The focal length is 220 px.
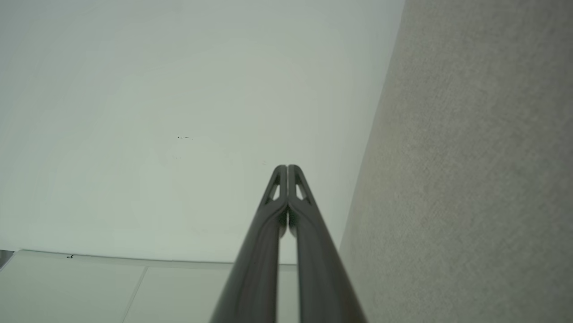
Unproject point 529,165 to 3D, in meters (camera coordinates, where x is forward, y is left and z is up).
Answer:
(0.120, -0.143, -0.004)

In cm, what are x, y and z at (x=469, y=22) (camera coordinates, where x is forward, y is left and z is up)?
(16.5, -14.6, 10.8)

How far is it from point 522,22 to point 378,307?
36.1cm

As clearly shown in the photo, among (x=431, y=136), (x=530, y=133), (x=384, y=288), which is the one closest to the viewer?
(x=530, y=133)

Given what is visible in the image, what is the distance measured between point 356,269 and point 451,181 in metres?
0.325

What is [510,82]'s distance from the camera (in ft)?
0.434

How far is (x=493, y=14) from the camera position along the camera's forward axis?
14.4cm

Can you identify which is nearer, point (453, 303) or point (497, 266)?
point (497, 266)

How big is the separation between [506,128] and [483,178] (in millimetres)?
37

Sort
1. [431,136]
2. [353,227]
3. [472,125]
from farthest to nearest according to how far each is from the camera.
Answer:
[353,227], [431,136], [472,125]

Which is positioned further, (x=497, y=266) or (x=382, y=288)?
(x=382, y=288)

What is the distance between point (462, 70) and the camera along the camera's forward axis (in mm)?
173

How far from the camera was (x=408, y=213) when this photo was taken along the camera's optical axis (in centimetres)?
24.4

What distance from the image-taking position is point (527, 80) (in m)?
0.122

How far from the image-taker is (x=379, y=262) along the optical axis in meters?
0.322

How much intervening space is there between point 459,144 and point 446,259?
0.099 metres

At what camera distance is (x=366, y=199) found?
1.282 feet

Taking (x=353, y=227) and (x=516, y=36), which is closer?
(x=516, y=36)

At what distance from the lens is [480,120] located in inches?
6.08

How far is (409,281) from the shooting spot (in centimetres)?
23.7

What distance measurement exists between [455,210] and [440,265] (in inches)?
2.17

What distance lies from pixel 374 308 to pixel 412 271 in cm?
14.7

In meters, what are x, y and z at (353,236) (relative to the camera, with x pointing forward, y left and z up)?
(0.467, -0.146, -0.166)
